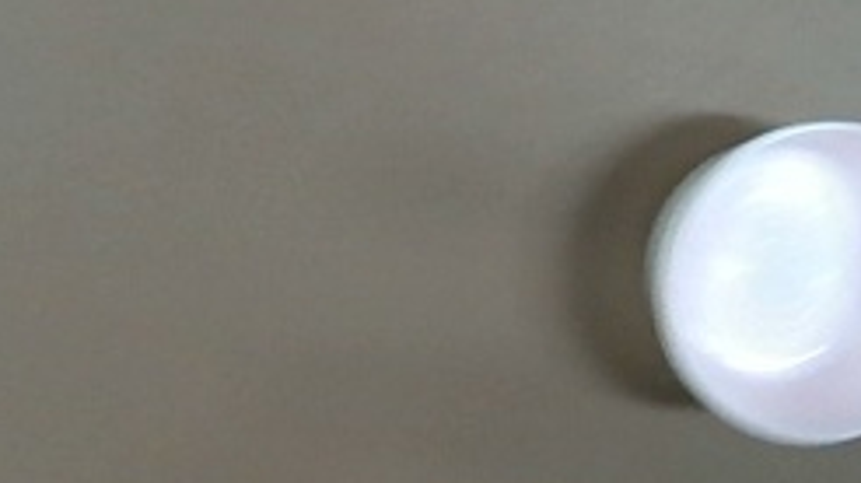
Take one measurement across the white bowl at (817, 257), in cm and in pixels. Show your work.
Actual size ≈ 12.0 cm
Edges: (815, 124), (815, 442)
Size in pixels = 442 − 124 = 318 px
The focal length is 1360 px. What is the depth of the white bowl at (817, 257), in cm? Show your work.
Depth = focal length × actual size ÷ size in pixels = 1360 × 12.0 ÷ 318 = 51.3 cm
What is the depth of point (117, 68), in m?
0.508
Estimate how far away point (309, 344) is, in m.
0.529
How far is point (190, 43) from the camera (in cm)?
51.0
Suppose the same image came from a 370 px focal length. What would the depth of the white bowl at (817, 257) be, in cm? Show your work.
Depth = focal length × actual size ÷ size in pixels = 370 × 12.0 ÷ 318 = 14.0 cm
